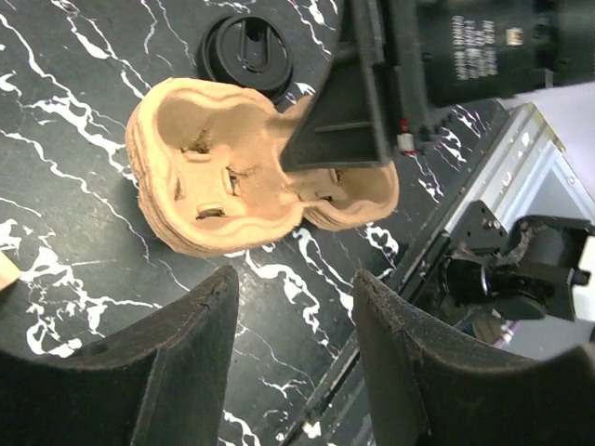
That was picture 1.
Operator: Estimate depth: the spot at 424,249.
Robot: approximately 0.445 m
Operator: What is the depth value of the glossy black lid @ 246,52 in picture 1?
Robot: approximately 0.354 m
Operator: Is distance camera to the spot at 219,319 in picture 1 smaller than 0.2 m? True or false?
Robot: true
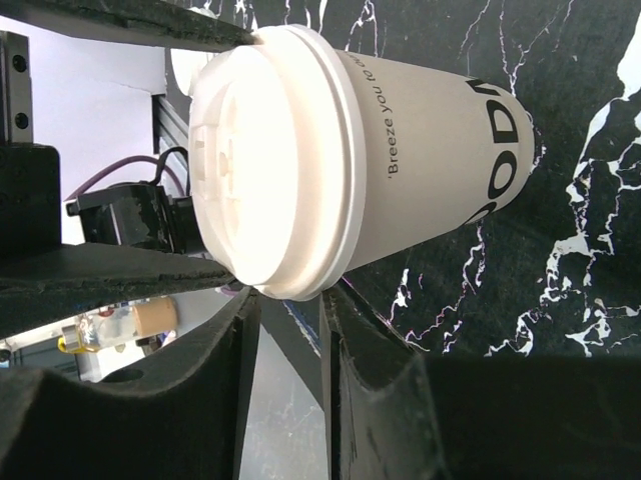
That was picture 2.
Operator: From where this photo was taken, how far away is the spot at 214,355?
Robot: approximately 0.089 m
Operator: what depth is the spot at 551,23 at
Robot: approximately 0.169 m
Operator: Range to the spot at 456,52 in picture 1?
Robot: approximately 0.192 m
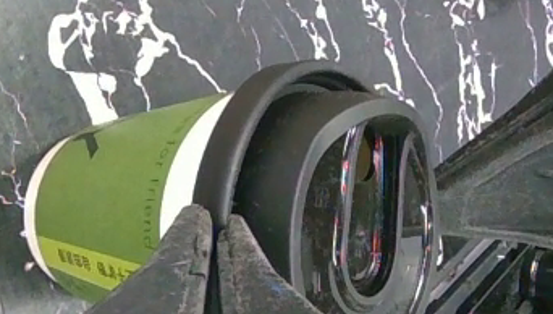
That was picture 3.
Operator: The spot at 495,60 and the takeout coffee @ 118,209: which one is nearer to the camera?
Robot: the takeout coffee @ 118,209
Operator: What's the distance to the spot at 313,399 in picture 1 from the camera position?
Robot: approximately 0.365 m
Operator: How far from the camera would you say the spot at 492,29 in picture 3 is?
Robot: approximately 0.491 m
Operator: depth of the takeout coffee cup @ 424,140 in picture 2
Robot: approximately 0.136 m
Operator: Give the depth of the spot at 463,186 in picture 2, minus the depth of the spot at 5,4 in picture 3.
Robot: -0.080 m
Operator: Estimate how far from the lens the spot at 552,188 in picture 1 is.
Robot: approximately 0.563 m
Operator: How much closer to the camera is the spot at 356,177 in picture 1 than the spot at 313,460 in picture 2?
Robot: 0.093 m
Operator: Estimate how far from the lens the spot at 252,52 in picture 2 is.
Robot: approximately 0.124 m
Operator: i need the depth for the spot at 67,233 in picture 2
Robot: approximately 0.382 m
